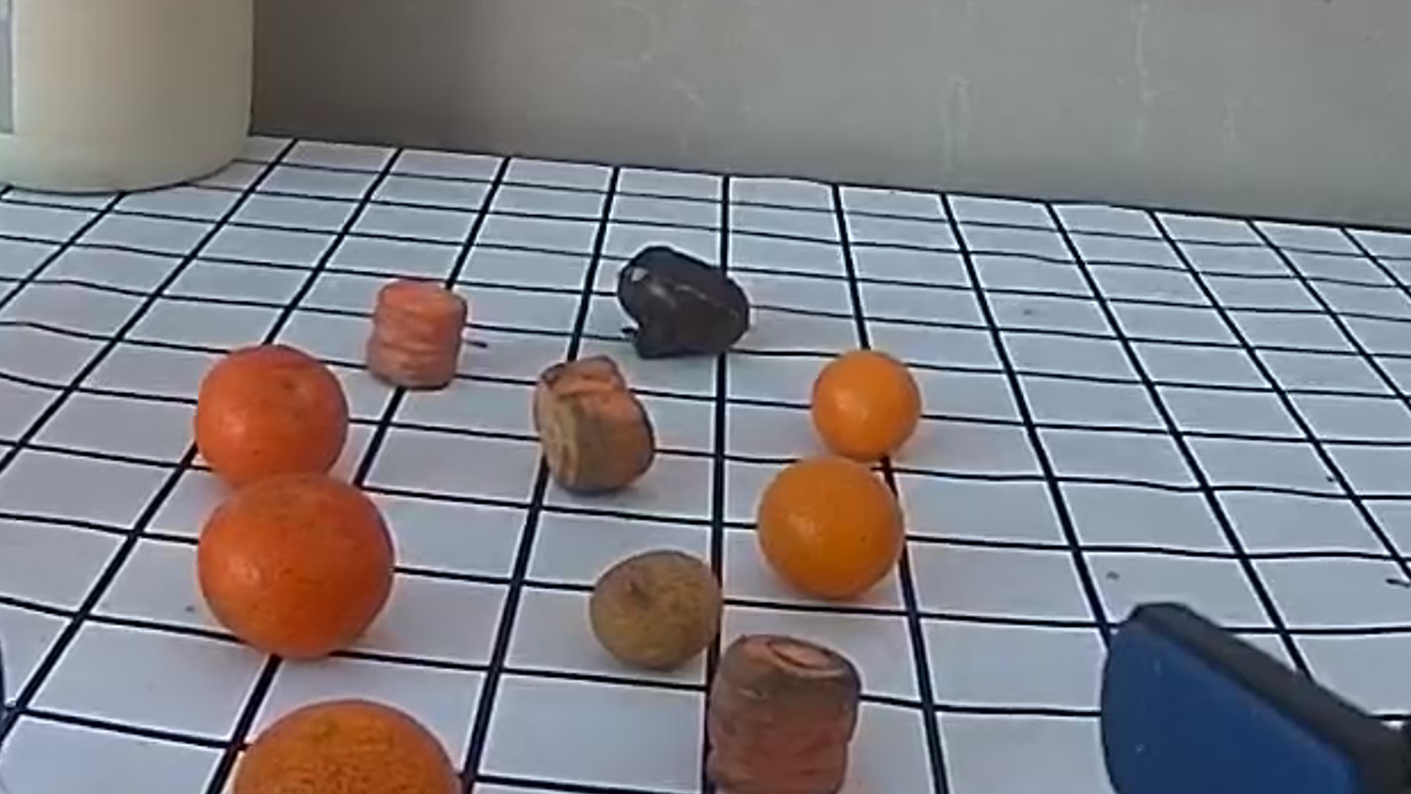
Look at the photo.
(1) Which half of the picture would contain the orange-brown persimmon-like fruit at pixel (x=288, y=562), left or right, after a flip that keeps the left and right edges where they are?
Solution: left
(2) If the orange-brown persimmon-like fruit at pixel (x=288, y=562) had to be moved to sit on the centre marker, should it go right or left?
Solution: right
